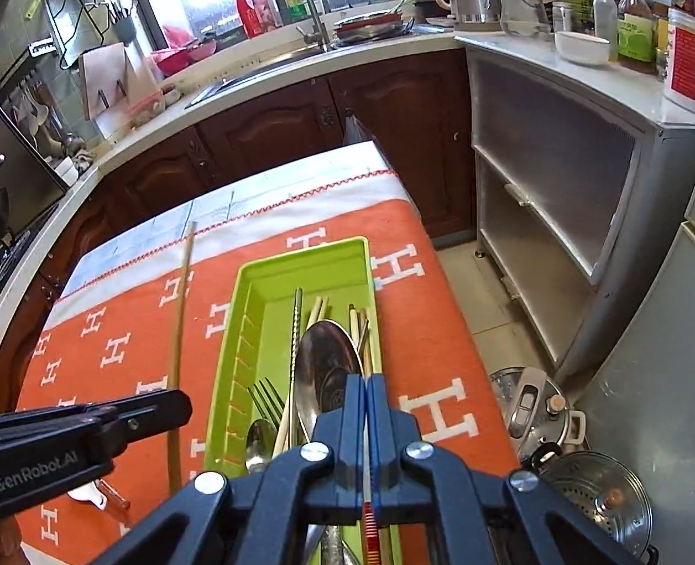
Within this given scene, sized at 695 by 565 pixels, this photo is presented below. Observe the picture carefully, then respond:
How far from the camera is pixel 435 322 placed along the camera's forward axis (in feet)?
0.851

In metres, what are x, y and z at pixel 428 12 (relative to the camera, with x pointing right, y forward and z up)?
(0.271, 0.887, 0.959)

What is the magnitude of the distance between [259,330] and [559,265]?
0.630 m

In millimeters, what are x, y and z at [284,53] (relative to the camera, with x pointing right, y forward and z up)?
(-255, 1084, 890)

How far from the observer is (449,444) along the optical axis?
0.191m

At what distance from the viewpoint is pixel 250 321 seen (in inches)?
11.19

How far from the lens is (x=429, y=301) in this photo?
0.275m

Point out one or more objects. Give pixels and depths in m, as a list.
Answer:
- tray (252, 290): 0.300 m
- grey cabinet (556, 180): 0.529 m
- large metal spoon (329, 362): 0.136 m

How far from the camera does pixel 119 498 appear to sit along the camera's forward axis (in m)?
0.201

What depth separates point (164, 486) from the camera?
21.2 centimetres

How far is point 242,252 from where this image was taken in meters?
0.394

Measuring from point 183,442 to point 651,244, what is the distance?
639 mm

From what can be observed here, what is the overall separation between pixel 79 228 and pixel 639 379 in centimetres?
127.9

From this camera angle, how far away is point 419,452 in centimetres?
7.5

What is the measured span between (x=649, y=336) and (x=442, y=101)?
0.768 metres

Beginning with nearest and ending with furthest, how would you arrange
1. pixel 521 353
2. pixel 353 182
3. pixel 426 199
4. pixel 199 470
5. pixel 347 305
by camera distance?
pixel 199 470 < pixel 347 305 < pixel 353 182 < pixel 521 353 < pixel 426 199

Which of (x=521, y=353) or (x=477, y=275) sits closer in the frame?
(x=521, y=353)
